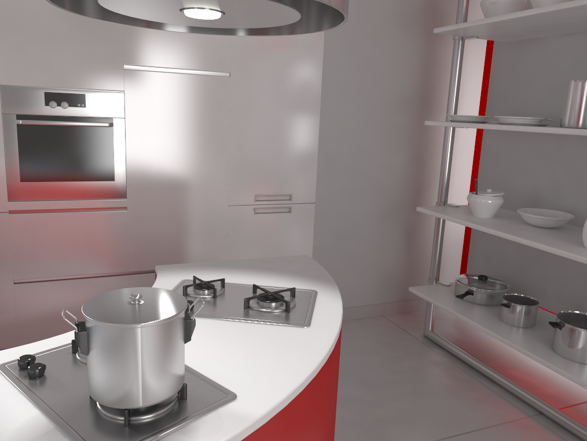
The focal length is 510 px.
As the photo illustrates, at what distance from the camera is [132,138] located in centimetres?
288

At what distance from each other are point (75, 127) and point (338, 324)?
2028mm

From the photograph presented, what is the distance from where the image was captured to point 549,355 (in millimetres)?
2347

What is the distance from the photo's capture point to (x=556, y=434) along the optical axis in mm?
2454

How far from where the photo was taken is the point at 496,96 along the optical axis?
325cm

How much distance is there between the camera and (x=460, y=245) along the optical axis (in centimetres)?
400

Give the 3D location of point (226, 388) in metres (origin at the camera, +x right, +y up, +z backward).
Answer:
(-0.14, -0.35, -1.06)

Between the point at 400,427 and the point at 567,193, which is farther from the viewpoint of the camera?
the point at 567,193

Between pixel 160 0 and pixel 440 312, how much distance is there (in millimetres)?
3408

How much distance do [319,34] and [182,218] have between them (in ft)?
4.64

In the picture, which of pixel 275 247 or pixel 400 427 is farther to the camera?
pixel 275 247

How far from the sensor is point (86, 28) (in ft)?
8.80

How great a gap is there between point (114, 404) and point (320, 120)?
264 cm

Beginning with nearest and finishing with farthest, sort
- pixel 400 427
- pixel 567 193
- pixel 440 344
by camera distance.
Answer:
pixel 400 427
pixel 567 193
pixel 440 344

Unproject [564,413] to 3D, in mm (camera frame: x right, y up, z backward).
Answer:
(1331, -946, -2521)

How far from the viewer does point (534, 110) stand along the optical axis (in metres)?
2.99

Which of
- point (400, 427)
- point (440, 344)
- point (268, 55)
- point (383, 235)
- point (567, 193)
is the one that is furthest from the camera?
point (383, 235)

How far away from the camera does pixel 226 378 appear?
3.63ft

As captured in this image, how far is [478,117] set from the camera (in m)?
2.79

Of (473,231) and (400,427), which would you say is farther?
(473,231)

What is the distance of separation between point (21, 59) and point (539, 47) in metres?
2.81

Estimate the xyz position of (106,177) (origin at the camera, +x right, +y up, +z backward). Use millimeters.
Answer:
(-1048, 243, -2873)

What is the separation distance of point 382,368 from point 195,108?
1876mm
